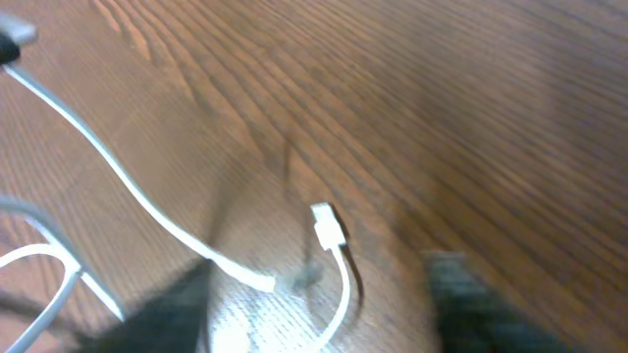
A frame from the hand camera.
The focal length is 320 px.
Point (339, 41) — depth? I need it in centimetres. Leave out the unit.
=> 24.1
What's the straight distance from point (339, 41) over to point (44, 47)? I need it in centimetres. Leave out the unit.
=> 32.2
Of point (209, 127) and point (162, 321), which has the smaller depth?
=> point (162, 321)
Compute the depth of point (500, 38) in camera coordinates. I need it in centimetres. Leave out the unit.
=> 20.8
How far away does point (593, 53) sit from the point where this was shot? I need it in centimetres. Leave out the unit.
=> 19.0
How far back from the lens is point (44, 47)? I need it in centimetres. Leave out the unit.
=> 33.7
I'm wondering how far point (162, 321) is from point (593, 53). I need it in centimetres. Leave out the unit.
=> 25.8
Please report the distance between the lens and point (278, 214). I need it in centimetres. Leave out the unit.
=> 20.9
